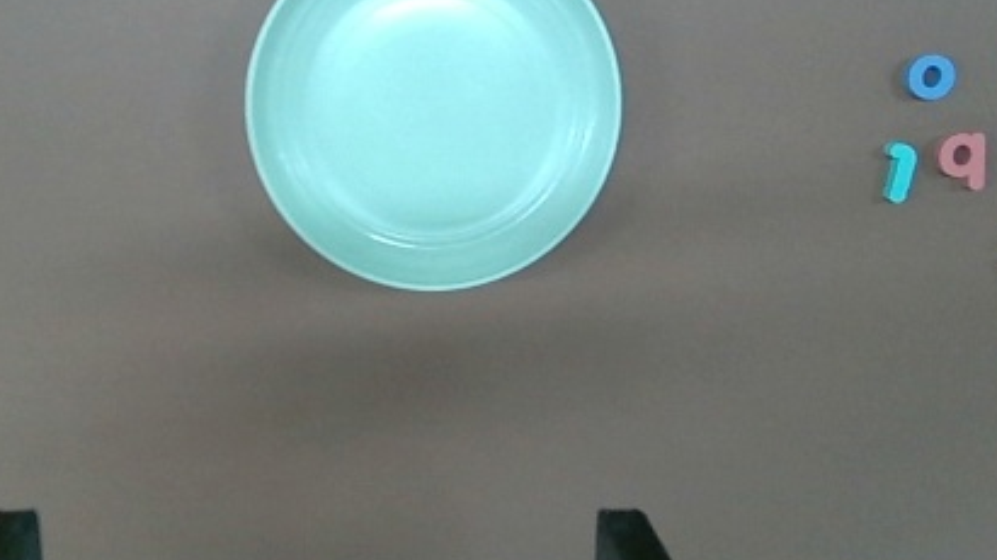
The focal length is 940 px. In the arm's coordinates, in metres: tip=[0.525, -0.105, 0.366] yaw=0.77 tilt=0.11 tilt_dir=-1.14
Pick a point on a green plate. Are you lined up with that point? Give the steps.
Green plate: at (435, 86)
Going straight down, the gripper lands at: (386, 162)
Gap right in the image ≈ 0.027 m
Gap up in the image ≈ 0.042 m
Image right, in the arm's axes = (cos(yaw), sin(yaw)) = (cos(0.77), sin(0.77)) = (0.718, 0.696)
Image up, in the arm's axes = (-sin(yaw), cos(yaw)) = (-0.696, 0.718)
Move = gap right · image right + gap up · image up = 0.027 · (0.718, 0.696) + 0.042 · (-0.696, 0.718) = (-0.010, 0.049) m
Target = tip + move = (0.525, -0.105) + (-0.010, 0.049) = (0.515, -0.056) m
Length of the move = √((-0.010)² + 0.049²) = 0.050 m
Lined up (within 0.02 m)? 0.050 ≥ 0.02, so no
